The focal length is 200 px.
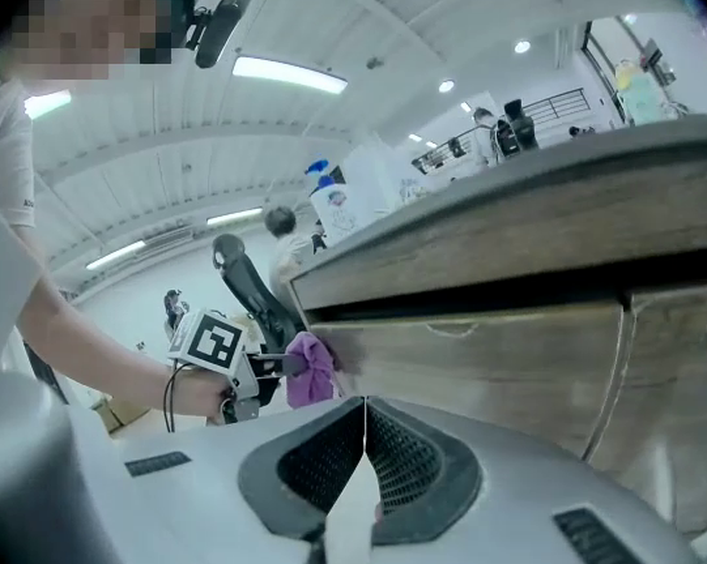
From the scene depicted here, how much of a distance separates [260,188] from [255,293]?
3.52 meters

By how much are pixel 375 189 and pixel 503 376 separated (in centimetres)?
369.0

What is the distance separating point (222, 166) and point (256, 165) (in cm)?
58.7

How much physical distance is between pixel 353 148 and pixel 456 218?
391.3cm

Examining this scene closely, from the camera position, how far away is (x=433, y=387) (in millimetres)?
190

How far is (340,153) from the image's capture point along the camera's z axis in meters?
3.39

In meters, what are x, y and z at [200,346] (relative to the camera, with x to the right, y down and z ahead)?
(-0.166, 0.066, 0.178)

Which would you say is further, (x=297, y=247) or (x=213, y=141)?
(x=213, y=141)

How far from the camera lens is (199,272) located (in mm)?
3830

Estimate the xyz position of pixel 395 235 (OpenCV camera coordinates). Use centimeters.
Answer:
(3.5, -3.9, 16.3)

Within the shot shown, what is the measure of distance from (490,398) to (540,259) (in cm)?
13.8

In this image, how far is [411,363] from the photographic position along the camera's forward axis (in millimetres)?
201

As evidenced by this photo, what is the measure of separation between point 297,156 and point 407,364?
3953 millimetres

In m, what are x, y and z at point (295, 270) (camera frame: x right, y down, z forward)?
(-0.088, -0.018, 0.299)

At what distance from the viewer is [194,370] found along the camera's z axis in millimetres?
173

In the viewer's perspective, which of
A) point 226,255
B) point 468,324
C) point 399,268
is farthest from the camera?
point 226,255

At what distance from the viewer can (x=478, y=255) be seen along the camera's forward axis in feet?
0.39

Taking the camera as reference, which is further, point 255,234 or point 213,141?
point 255,234

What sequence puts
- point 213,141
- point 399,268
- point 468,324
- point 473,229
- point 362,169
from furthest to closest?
point 362,169 → point 213,141 → point 399,268 → point 468,324 → point 473,229

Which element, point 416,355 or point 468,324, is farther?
point 416,355

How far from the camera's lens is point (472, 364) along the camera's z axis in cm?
15.0

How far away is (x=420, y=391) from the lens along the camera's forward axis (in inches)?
8.07

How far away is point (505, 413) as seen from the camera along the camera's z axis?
0.14m
